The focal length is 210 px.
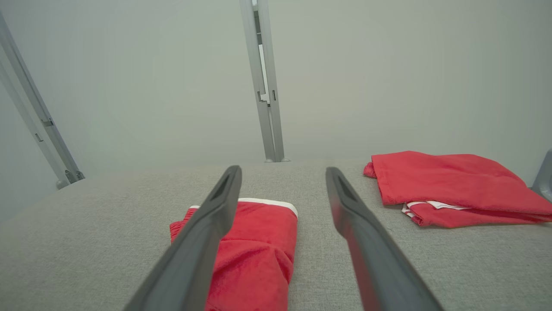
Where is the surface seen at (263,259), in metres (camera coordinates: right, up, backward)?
(-0.012, -0.106, -0.216)

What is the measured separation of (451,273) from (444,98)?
650mm

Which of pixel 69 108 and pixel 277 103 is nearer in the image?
pixel 277 103

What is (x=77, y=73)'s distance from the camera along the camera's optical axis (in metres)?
0.812

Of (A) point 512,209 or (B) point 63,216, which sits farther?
(B) point 63,216

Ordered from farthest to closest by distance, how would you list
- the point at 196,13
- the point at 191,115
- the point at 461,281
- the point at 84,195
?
the point at 191,115 → the point at 196,13 → the point at 84,195 → the point at 461,281

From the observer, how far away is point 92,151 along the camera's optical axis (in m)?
0.964

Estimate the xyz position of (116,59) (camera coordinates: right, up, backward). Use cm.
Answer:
(-58.6, 35.3, -77.0)

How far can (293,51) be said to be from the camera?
67.9cm

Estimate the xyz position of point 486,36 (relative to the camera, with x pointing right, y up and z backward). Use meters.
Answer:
(0.618, 0.346, -0.586)

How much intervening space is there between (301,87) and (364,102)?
21.5 cm

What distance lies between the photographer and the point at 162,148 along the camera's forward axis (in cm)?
90.3

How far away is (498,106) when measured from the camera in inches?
25.66

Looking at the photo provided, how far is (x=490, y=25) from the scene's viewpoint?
0.574 metres

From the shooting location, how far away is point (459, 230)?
0.267m

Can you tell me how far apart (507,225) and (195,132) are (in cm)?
87.4

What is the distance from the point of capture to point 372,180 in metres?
0.391

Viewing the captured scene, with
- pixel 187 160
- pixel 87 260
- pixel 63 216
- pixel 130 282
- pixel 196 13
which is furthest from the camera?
pixel 187 160

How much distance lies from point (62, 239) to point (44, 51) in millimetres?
902

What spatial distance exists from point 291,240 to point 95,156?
112.0cm

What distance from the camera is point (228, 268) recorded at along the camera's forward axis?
0.711 feet

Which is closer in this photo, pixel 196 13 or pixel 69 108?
pixel 196 13
